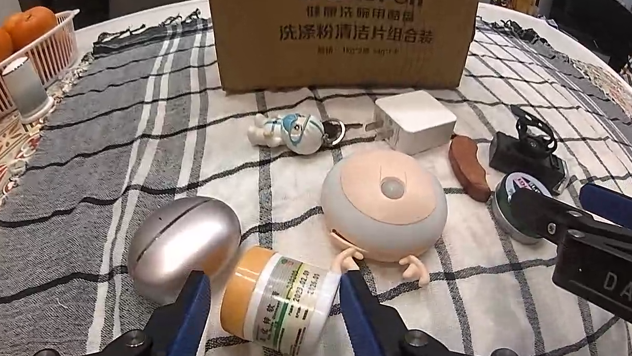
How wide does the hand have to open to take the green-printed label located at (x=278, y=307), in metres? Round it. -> 0.02 m
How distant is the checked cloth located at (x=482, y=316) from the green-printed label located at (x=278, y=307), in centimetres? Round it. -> 11 cm
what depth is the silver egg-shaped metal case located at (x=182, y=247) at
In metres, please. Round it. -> 0.14 m
